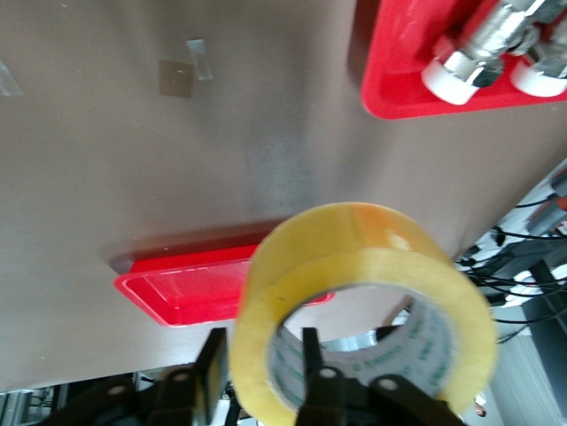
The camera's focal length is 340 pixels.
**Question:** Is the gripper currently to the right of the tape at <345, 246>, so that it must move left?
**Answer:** no

